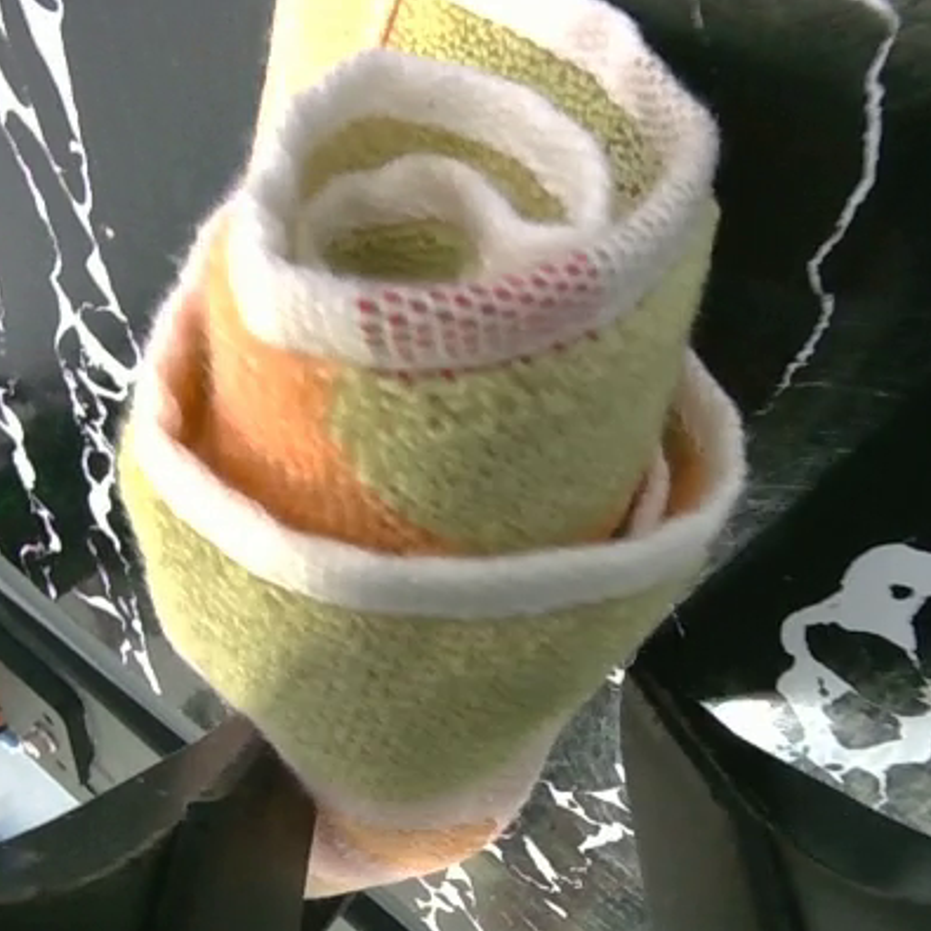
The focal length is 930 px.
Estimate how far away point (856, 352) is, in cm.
9.9
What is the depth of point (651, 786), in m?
0.13
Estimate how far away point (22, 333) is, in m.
0.21
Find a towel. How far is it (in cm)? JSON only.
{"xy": [430, 460], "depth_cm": 7.6}
